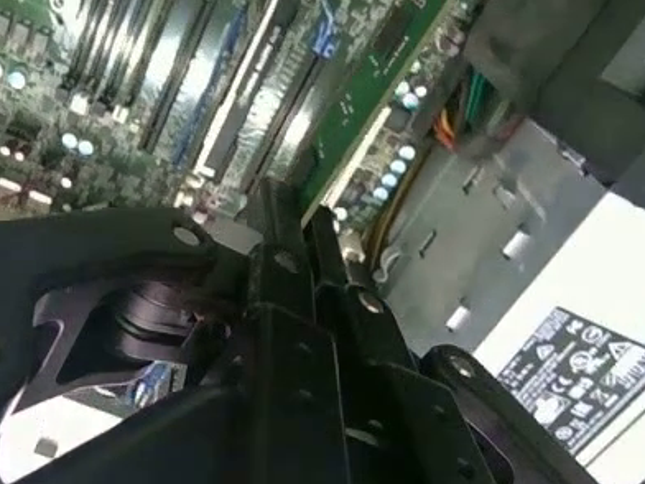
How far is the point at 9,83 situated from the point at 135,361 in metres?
0.283

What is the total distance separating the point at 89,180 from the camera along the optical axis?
14.34 inches

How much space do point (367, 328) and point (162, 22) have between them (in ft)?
0.831

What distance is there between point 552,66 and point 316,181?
0.123 meters

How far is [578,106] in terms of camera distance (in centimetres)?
23.0

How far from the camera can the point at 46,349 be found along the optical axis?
0.304ft

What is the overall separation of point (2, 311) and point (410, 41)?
108mm

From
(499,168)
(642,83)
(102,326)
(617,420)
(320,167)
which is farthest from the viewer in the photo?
(499,168)

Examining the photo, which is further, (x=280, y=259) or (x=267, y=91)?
(x=267, y=91)

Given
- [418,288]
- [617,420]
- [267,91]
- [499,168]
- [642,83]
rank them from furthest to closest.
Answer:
[267,91]
[418,288]
[499,168]
[617,420]
[642,83]

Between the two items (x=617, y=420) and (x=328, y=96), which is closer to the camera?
(x=617, y=420)

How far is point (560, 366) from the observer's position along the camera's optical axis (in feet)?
0.845

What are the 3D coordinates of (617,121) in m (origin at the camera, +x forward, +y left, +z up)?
(0.221, -0.094, 0.039)

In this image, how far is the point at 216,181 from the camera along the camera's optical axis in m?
0.366

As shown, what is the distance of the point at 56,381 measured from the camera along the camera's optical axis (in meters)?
0.096

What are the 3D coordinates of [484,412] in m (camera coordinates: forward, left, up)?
(0.117, -0.028, -0.030)

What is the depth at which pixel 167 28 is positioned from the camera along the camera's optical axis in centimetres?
32.7

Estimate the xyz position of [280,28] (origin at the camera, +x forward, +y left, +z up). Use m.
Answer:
(0.265, 0.017, 0.086)

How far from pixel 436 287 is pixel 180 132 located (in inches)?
6.32

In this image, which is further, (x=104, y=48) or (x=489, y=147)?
(x=104, y=48)

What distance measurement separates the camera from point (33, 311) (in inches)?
3.13

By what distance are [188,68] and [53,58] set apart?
71mm

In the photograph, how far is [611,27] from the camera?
0.731ft
